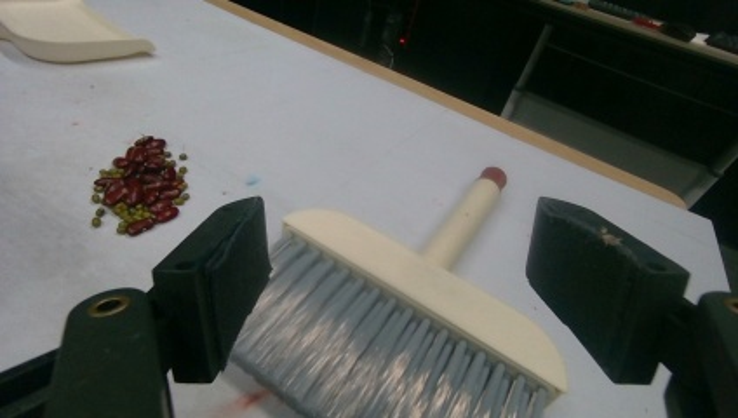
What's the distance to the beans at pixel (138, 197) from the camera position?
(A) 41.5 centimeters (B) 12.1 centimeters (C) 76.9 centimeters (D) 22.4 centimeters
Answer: (D)
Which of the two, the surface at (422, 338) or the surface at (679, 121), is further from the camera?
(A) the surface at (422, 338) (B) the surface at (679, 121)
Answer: (B)
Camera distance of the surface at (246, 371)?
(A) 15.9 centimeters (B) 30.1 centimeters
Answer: (A)
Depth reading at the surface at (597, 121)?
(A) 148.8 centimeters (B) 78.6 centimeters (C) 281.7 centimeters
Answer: (A)
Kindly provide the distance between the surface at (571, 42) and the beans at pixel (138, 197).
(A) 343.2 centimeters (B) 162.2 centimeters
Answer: (B)
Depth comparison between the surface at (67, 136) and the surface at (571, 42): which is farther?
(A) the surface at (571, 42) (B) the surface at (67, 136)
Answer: (A)
